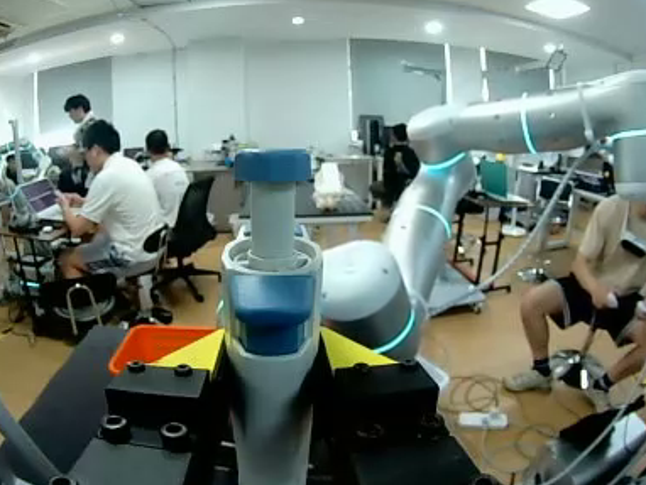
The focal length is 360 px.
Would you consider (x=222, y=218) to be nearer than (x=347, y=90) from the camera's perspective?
Yes

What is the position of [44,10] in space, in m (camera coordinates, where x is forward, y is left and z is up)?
(2.194, 2.715, 2.266)

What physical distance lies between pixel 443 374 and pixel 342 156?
410.5cm

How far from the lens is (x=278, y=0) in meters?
3.091

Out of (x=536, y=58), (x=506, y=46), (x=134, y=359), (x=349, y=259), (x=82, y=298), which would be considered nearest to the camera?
(x=349, y=259)

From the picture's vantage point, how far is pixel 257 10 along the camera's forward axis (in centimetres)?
334.3

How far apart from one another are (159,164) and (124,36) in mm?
2682

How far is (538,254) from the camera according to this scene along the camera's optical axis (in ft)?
10.098

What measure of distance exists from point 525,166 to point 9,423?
189.52 inches

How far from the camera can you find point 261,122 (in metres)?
4.919

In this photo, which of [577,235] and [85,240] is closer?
[85,240]

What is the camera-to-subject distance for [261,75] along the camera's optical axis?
4.712 metres

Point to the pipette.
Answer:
(269,333)

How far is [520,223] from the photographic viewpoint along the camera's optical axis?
4164 mm

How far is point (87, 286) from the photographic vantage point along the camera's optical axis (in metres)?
1.086

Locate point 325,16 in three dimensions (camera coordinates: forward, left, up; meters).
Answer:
(3.659, -0.112, 2.663)

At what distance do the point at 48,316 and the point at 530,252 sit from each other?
13.874 feet

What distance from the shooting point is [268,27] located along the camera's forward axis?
13.242ft
